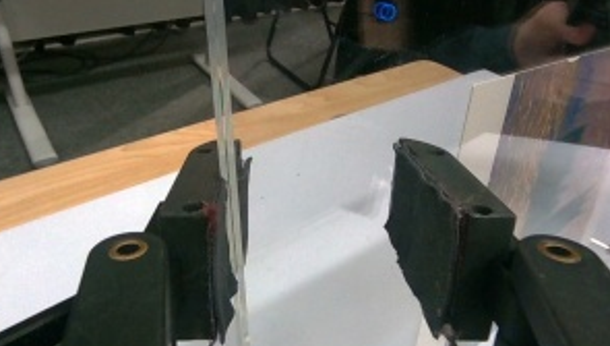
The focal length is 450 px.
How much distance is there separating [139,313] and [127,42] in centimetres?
227.7

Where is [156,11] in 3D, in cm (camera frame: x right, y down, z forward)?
(-56.5, -61.2, 165.1)

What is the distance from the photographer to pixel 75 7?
4.820ft

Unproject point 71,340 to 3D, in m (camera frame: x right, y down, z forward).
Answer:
(-0.028, 0.020, 0.051)

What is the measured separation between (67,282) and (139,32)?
212.7 cm

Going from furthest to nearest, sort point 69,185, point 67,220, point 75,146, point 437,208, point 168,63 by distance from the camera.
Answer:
1. point 168,63
2. point 75,146
3. point 69,185
4. point 67,220
5. point 437,208

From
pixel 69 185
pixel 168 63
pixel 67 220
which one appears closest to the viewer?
pixel 67 220

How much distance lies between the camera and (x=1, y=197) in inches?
13.90

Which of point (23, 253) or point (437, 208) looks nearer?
point (437, 208)

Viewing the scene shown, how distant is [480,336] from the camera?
8.2cm

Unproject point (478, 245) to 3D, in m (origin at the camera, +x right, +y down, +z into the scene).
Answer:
(0.029, 0.012, 0.076)

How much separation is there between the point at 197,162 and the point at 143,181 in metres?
0.323

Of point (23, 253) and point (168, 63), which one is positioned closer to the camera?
point (23, 253)

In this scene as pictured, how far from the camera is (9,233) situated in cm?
30.1

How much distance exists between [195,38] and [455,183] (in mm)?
2305

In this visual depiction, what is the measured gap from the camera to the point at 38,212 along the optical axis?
0.346 meters

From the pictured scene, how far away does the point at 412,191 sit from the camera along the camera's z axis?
0.310 feet

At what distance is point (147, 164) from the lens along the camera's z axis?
413mm

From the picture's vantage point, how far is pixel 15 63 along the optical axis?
142.0 centimetres

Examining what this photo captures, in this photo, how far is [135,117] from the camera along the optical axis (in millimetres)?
1602

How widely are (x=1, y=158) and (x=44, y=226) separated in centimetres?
126.5

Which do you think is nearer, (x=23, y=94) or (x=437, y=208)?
(x=437, y=208)

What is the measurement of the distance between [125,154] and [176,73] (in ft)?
5.215
